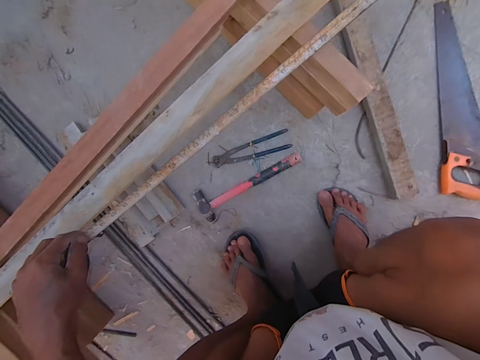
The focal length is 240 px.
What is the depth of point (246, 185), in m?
0.641
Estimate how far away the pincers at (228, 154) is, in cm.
66.4
